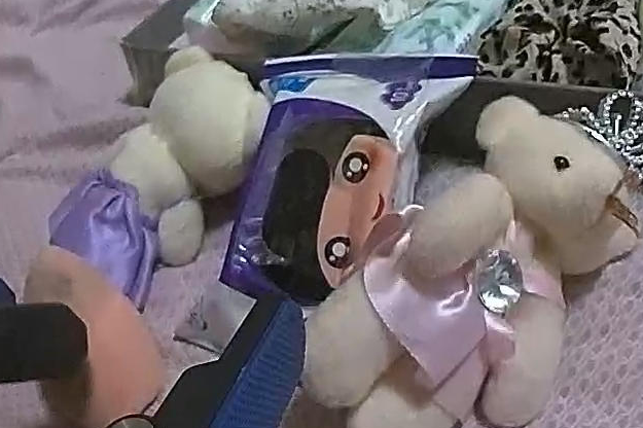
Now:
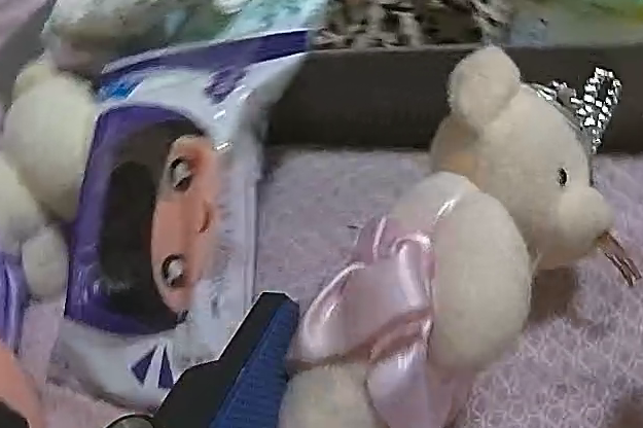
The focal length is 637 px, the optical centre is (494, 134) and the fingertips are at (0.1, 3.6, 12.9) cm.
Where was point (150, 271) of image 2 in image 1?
[314, 249]
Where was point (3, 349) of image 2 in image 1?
[128, 306]
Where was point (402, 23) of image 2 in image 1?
[553, 63]
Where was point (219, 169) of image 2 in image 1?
[395, 168]
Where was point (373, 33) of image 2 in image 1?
[529, 68]
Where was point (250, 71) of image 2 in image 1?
[424, 86]
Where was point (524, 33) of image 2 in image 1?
out of view
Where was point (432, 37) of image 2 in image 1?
[578, 78]
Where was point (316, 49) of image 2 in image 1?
[478, 75]
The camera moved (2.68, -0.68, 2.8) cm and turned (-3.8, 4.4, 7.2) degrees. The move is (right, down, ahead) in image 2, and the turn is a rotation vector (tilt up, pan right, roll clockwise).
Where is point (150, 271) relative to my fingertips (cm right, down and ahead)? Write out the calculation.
Match in image 1: (314, 249)
Lens distortion: too large to triangulate
Depth by eye ≈ 13.9 cm
Right of the camera ≈ -8.5 cm
Down from the camera ≈ 3.4 cm
From the fingertips = (right, down, depth) − fingertips = (-8.5, 3.4, 13.9) − (0.1, 3.6, 12.9) = (-8.6, -0.2, 1.0) cm
Between the fingers? no
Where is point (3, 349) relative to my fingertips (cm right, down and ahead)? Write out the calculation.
Match in image 1: (128, 306)
Lens distortion: too large to triangulate
Depth by eye ≈ 13.7 cm
Right of the camera ≈ -14.4 cm
Down from the camera ≈ 6.3 cm
From the fingertips = (right, down, depth) − fingertips = (-14.4, 6.3, 13.7) − (0.1, 3.6, 12.9) = (-14.5, 2.7, 0.8) cm
Between the fingers? no
